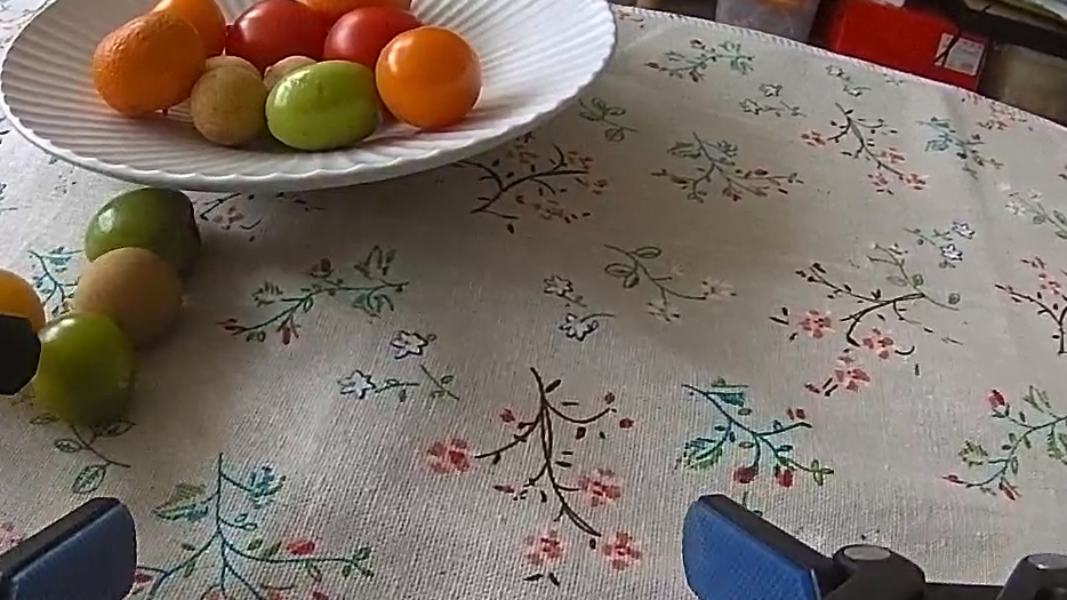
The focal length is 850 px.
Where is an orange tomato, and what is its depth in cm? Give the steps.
Pixel: (425, 68)
Opposite edges: (375, 77), (481, 77)
Apparent span = 481 - 375 = 106 px
Real span ≈ 3.0 cm
Distance from the camera = focal length * real span / apparent span = 850 * 3.0 / 106 = 24.1 cm
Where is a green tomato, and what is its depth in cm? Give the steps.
Pixel: (323, 104)
Opposite edges: (266, 117), (376, 95)
Apparent span = sqrt((376 - 266)^2 + (117 - 95)^2) = 112 px
Real span ≈ 3.3 cm
Distance from the camera = focal length * real span / apparent span = 850 * 3.3 / 112 = 25.0 cm
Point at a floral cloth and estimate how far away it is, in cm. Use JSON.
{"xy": [431, 418], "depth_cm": 19.7}
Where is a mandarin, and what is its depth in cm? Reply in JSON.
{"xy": [145, 68], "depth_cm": 24.0}
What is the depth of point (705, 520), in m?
0.118
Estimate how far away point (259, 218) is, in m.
0.254
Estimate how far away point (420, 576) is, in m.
0.168
